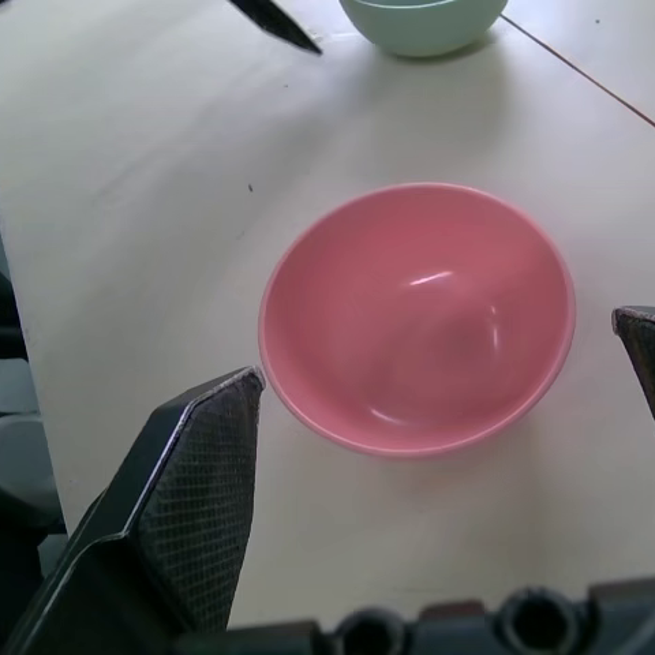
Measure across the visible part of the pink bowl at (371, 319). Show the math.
Actual span ≈ 12.7 cm
Endpoints: (259, 319), (573, 319)
Span in the image = 573 - 259 = 314 px
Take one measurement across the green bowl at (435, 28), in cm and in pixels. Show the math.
Actual span ≈ 8.7 cm
Endpoints: (356, 28), (487, 28)
Span in the image = 487 - 356 = 131 px
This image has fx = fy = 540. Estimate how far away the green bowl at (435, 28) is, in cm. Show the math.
Distance = focal length * actual span / span in the image = 540 * 8.7 / 131 = 35.9 cm
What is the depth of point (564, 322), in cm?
21.2
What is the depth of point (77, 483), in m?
0.255
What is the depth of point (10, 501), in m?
0.428
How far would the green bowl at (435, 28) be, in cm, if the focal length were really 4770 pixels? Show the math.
Distance = focal length * actual span / span in the image = 4770 * 8.7 / 131 = 316.8 cm
